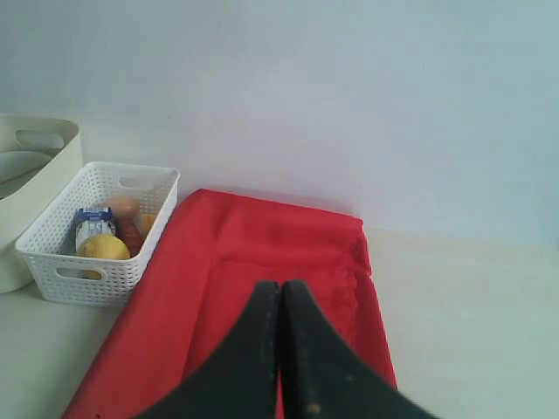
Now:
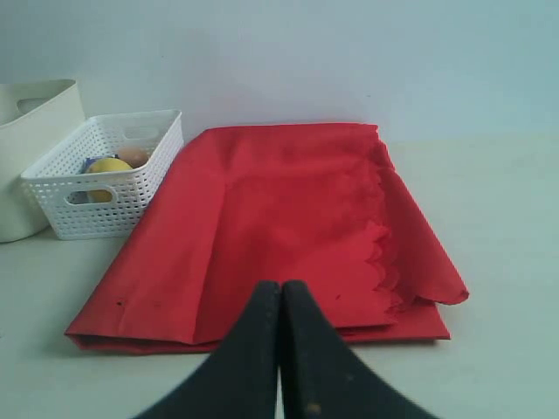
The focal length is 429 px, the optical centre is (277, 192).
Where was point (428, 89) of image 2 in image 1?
[416, 193]
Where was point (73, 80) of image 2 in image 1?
[76, 125]
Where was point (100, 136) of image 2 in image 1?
[95, 181]
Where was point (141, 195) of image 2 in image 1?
[130, 278]
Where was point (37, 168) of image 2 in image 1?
[32, 232]
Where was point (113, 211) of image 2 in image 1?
[101, 287]
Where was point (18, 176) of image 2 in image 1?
[13, 243]
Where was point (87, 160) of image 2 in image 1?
[80, 210]
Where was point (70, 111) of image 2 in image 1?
[70, 162]
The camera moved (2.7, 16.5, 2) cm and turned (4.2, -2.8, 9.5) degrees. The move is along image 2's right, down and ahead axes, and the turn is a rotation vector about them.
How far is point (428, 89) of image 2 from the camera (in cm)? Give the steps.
Same point in image 1: (416, 193)
Lens distortion: small
Without the rotation = (416, 193) rotated by (-4.2, 2.8, -9.5) degrees = (440, 199)
Disparity in y = 199 - 89 = 110 px
Pixels from centre = 199 - 192 = 7 px
Depth = (focal length * move down - pixels from centre * move ahead) / disparity = (429 * 16.5 - 7 * 2) / 110 = (7078.5 - 14) / 110 = 7064.5 / 110 = 64.2 cm
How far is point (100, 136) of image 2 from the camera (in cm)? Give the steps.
Same point in image 1: (95, 181)
Lens distortion: small
Without the rotation = (95, 181) rotated by (-4.2, 2.8, -9.5) degrees = (122, 240)
Disparity in y = 240 - 136 = 104 px
Pixels from centre = 240 - 192 = 48 px
Depth = (focal length * move down - pixels from centre * move ahead) / disparity = (429 * 16.5 - 48 * 2) / 104 = (7078.5 - 96) / 104 = 6982.5 / 104 = 67.1 cm
